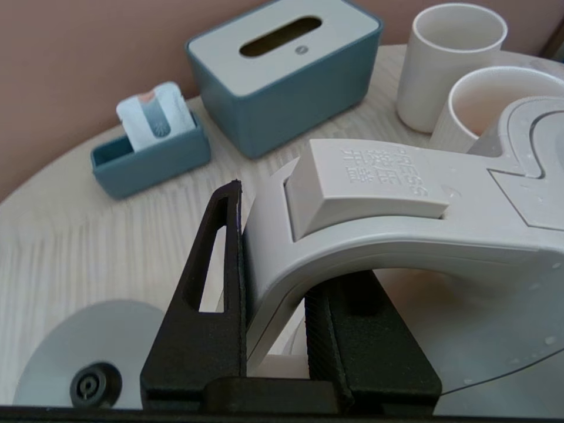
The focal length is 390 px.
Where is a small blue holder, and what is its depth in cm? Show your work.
Location: (149, 154)
Edge pixels: (96, 178), (205, 132)
Apparent size = √((205 − 96)² + (178 − 132)²) = 118 px
Real size ≈ 11.9 cm
Distance = focal length × real size ÷ apparent size = 390 × 11.9 ÷ 118 = 39.3 cm
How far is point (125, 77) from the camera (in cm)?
44.4
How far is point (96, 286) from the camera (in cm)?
36.1
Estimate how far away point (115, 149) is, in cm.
42.3
